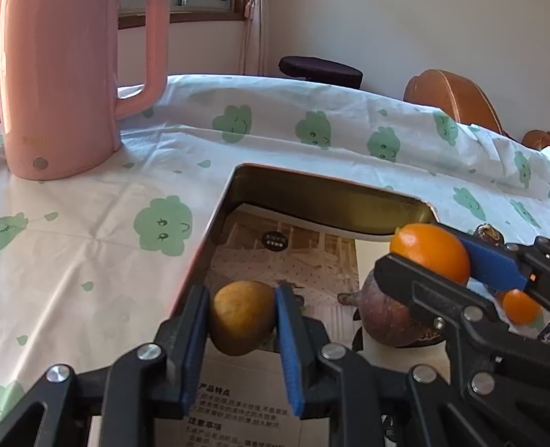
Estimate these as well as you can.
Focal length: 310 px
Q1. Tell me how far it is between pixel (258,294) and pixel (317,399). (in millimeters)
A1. Roughly 49 millimeters.

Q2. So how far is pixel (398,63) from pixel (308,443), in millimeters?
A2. Estimated: 2583 millimeters.

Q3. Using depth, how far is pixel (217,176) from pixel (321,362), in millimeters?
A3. It's about 226 millimeters.

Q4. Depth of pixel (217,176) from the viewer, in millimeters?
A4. Its depth is about 277 millimeters.

